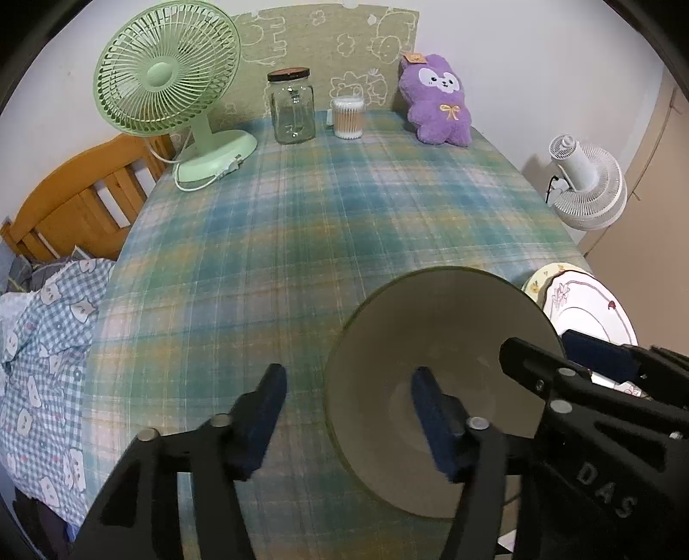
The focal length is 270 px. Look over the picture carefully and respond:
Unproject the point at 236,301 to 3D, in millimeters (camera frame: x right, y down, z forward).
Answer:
(-109, 1, 244)

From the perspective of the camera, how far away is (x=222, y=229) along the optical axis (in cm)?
29.6

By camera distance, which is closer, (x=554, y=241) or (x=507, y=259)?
(x=507, y=259)

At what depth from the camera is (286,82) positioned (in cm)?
30.8

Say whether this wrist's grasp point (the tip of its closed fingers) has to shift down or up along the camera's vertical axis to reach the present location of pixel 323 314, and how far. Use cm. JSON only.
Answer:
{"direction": "up", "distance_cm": 2.3}

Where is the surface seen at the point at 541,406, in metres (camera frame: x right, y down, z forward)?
(0.105, 0.057, 0.106)

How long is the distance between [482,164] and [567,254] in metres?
0.226

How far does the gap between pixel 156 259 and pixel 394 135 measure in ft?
1.492

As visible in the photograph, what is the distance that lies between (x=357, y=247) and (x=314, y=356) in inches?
4.99

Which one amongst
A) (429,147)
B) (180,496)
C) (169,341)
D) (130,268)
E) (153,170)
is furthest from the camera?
(153,170)

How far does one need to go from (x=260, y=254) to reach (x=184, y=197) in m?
0.206

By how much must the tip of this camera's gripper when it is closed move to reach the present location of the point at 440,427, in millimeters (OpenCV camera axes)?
(30, 6, -57)

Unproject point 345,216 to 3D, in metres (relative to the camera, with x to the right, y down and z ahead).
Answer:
(-0.002, -0.100, 0.304)

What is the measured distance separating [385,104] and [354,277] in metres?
0.474

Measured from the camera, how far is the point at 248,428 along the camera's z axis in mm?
68

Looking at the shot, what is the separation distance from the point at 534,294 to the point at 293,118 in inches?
16.90

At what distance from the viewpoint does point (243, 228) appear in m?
0.295

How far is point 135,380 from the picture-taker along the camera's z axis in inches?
7.71

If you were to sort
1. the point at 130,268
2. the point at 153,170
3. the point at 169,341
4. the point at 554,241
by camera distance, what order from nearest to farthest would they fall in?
1. the point at 169,341
2. the point at 130,268
3. the point at 554,241
4. the point at 153,170

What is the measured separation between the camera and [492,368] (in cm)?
14.3

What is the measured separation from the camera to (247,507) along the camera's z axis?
0.150 m

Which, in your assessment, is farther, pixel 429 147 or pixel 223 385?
pixel 429 147

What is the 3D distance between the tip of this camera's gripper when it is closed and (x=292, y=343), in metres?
0.104

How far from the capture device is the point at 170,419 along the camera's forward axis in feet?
0.595

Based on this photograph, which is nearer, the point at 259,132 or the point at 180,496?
the point at 180,496

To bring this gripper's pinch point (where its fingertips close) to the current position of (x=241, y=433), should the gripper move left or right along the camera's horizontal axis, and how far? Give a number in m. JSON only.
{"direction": "left", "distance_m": 0.030}

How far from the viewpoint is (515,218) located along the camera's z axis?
31.8cm
